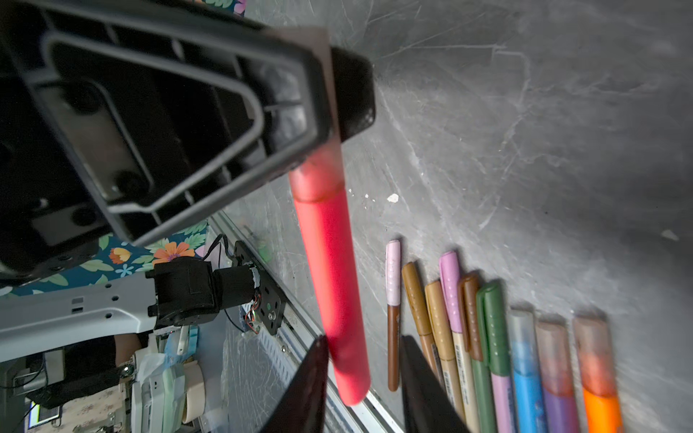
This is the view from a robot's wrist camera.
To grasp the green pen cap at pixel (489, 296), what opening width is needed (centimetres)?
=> To grasp the green pen cap at pixel (489, 296), the gripper must open about 1.8 centimetres.
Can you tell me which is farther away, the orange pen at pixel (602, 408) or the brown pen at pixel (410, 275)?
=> Between the orange pen at pixel (602, 408) and the brown pen at pixel (410, 275), the object deeper in the scene is the brown pen.
